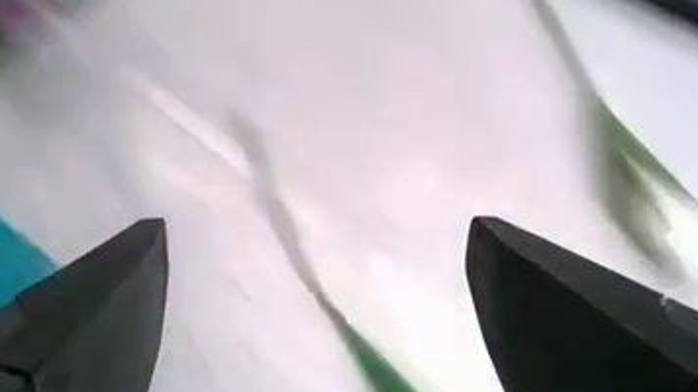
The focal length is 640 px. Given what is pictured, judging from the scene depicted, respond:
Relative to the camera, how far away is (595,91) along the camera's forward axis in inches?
20.55

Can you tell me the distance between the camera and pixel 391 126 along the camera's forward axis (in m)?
0.512

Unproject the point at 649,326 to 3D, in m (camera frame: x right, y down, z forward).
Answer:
(0.032, 0.014, 0.074)

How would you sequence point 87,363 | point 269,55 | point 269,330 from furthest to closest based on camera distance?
point 269,55
point 269,330
point 87,363

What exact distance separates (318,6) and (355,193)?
188 mm

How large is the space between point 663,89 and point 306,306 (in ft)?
1.058

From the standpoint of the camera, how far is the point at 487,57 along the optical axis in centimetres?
53.8

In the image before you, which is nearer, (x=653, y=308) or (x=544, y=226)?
(x=653, y=308)

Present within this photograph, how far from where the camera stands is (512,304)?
0.333 feet

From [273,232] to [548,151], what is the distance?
0.215 m

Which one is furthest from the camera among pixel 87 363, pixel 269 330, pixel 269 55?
pixel 269 55

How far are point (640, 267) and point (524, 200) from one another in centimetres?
8.4

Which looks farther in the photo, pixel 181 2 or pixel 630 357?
pixel 181 2

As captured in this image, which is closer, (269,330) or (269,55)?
(269,330)

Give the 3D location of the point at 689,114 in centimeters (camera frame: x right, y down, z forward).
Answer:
(25.3, -6.3, 51.2)

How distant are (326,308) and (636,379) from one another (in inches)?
15.17

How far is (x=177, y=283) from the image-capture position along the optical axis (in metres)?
0.464

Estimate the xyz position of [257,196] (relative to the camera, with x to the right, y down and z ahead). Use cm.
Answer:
(-7.2, 0.0, 49.0)

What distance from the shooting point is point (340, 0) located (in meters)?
0.569

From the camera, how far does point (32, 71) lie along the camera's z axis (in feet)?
1.797

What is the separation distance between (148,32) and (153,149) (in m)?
0.126

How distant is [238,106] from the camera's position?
1.719ft

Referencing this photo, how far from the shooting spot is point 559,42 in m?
0.543
